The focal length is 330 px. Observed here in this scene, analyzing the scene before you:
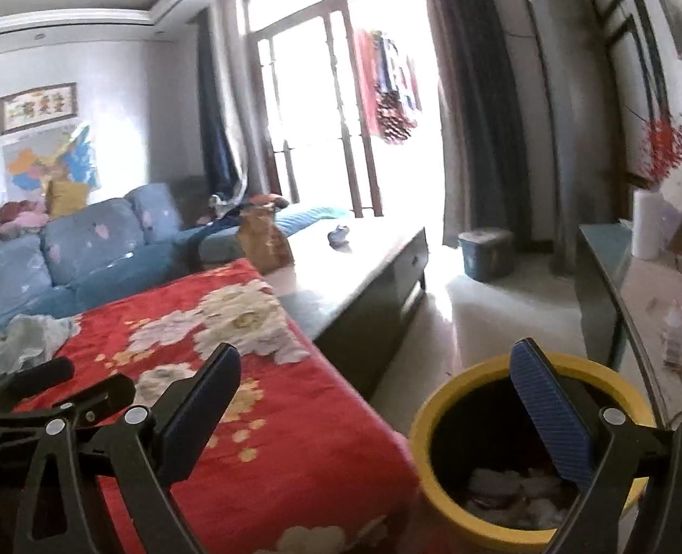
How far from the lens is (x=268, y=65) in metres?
2.560

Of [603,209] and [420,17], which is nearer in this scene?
[603,209]

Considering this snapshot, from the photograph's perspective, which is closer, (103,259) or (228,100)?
(103,259)

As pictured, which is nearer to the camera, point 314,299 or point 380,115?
point 314,299

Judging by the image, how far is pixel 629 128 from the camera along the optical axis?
3.470ft

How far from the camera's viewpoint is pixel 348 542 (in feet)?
0.610

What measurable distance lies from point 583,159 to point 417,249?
1014mm

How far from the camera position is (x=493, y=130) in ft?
5.478

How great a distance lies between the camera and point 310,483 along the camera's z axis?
21.5cm

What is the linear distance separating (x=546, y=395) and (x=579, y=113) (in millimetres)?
1790

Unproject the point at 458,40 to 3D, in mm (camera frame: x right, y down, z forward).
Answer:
(678, -1424, 1532)

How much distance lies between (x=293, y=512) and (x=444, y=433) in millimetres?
217

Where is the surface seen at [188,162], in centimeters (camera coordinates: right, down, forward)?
(-171.0, -123.0, 324.4)

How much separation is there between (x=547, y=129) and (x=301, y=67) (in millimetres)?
2074

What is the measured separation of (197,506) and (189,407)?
0.208 m

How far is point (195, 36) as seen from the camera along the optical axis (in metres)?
2.618

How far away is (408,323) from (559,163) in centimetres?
117.3

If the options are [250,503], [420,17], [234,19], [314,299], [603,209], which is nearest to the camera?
[250,503]

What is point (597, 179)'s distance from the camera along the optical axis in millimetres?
1288

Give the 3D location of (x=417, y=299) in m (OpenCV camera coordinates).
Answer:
(0.377, 0.114, 1.617)

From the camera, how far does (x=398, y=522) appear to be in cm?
22.3

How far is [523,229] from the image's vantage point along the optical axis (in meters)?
1.862

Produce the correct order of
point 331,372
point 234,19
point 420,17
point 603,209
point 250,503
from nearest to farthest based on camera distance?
point 250,503 → point 331,372 → point 603,209 → point 420,17 → point 234,19
